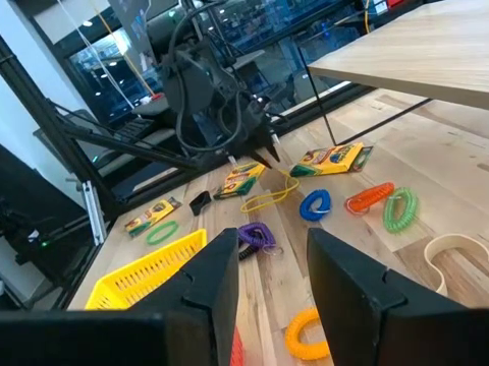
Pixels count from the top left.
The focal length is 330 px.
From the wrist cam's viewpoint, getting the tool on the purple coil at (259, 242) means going down.
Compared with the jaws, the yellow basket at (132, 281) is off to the left.
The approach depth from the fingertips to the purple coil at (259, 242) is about two hundred fifty-three millimetres.
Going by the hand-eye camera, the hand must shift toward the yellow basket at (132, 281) down.
